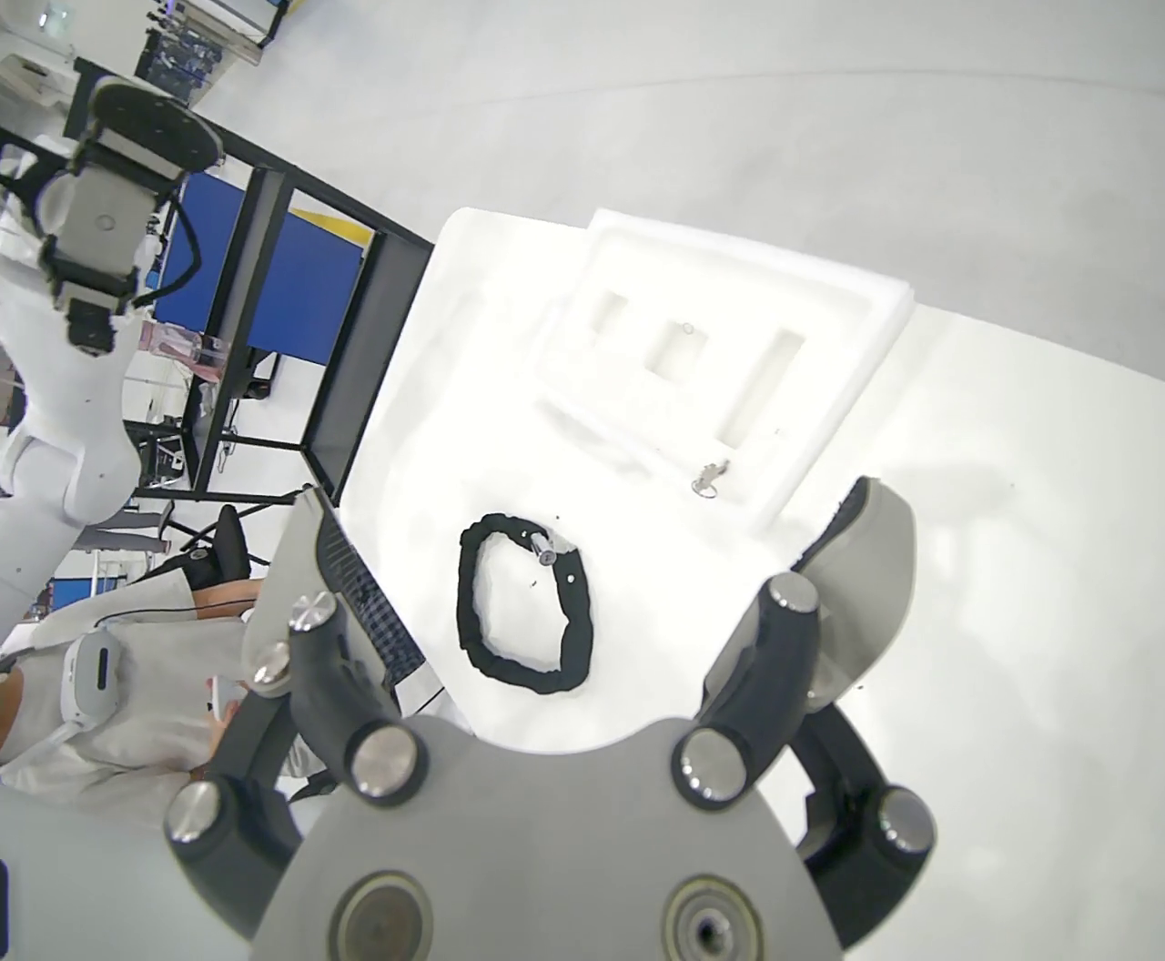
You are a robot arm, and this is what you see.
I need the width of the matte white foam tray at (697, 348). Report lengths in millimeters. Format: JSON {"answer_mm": 207}
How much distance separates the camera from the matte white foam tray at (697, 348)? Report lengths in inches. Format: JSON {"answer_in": 15.0}
